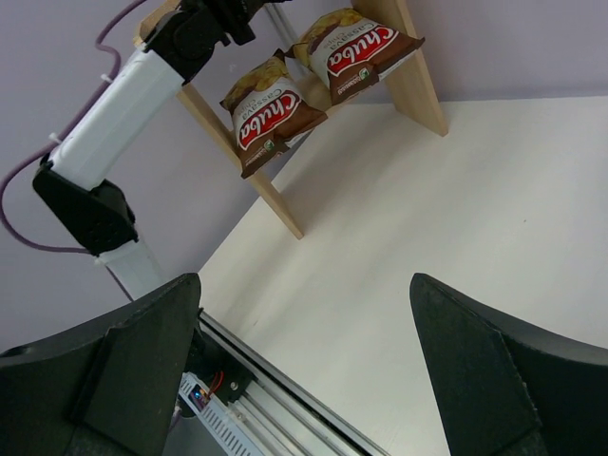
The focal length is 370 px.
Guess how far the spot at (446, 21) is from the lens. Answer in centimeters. 73.8 centimetres.
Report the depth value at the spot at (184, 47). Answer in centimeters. The camera is 41.7 centimetres from the spot at (184, 47).
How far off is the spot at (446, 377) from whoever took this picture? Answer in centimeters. Somewhere near 11.1 centimetres.
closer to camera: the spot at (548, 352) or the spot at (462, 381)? The spot at (548, 352) is closer.
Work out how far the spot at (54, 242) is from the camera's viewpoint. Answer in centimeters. The spot at (54, 242) sits about 75.7 centimetres away.
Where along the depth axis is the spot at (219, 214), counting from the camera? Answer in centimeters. The camera is 100.6 centimetres from the spot at (219, 214).
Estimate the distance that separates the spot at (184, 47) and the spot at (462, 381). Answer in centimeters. Close to 44.2 centimetres.
